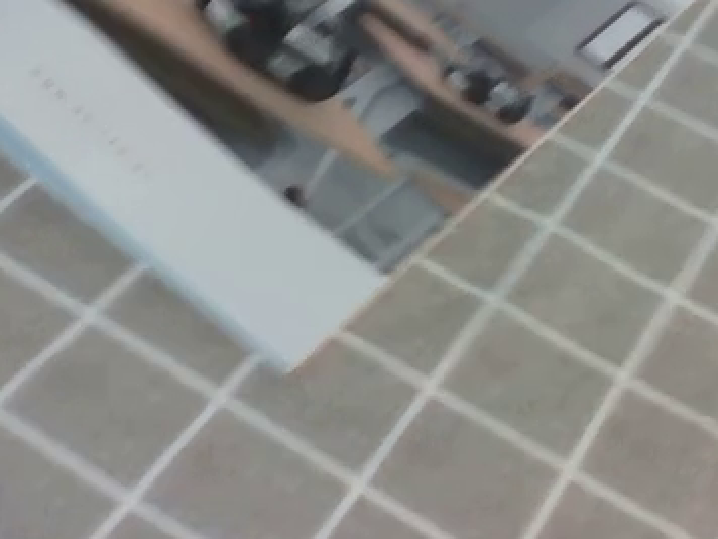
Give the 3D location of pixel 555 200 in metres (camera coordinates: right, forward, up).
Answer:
(0.069, 0.425, 0.024)

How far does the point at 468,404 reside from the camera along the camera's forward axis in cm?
37.2

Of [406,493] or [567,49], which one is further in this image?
[567,49]

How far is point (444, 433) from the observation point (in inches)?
14.37

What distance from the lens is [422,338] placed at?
0.38 metres

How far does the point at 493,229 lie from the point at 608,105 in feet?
0.27

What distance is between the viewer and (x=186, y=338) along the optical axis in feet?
1.22

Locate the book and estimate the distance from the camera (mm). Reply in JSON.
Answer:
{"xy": [301, 17], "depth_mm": 445}

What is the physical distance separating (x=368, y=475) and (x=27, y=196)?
0.466 ft

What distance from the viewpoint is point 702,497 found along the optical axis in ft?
1.19

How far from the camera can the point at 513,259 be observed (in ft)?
1.34

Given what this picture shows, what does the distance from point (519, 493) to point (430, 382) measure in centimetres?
4.4

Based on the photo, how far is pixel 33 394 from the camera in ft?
1.16

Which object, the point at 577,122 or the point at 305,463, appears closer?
the point at 305,463

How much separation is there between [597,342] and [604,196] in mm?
63

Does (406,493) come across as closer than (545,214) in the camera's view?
Yes

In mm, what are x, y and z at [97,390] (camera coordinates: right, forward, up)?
(-75, 358, -35)

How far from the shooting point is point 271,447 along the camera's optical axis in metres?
0.35
